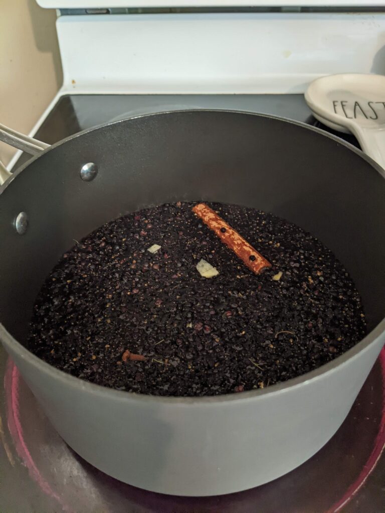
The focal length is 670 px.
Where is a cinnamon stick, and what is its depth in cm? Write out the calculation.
Location: (231, 239)
Endpoints: (195, 205), (264, 268)
Span in the image = √((264 - 195)² + (268 - 205)²) = 93 px
Physical span ≈ 6.0 cm
Depth = focal length × physical span / span in the image = 670 × 6.0 / 93 = 43.2 cm
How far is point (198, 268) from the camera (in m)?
0.424
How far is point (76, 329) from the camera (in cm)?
39.2
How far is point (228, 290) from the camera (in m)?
0.410
